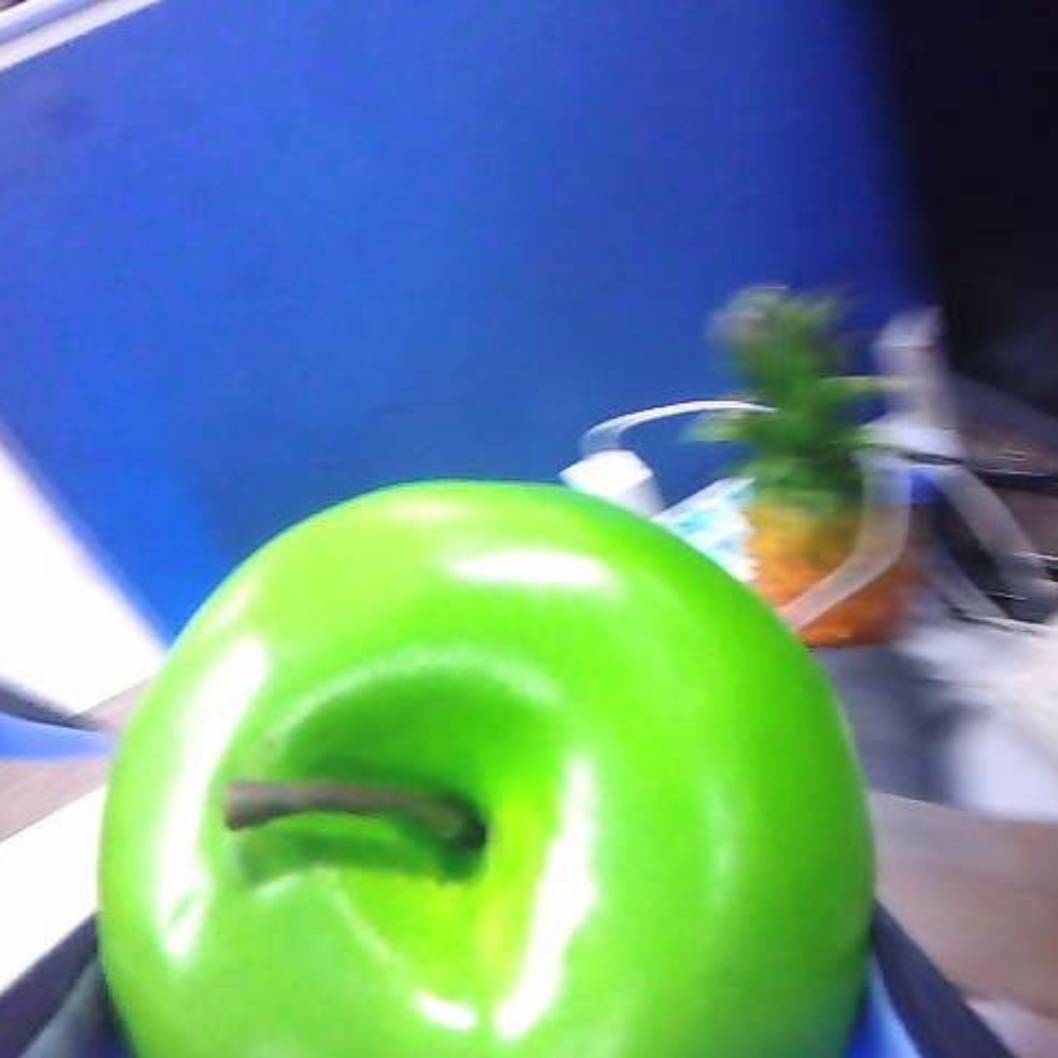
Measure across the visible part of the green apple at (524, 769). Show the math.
True span ≈ 7.0 cm
Edges: (111, 769), (854, 769)
Span in pixels = 854 - 111 = 743 px
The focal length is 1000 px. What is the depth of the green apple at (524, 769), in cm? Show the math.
Depth = focal length · true span / span in pixels = 1000 · 7.0 / 743 = 9.4 cm
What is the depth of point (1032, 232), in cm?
37.2
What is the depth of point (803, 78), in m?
0.645
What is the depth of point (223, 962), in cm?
8.2
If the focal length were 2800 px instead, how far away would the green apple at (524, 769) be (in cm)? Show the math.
Depth = focal length · true span / span in pixels = 2800 · 7.0 / 743 = 26.4 cm
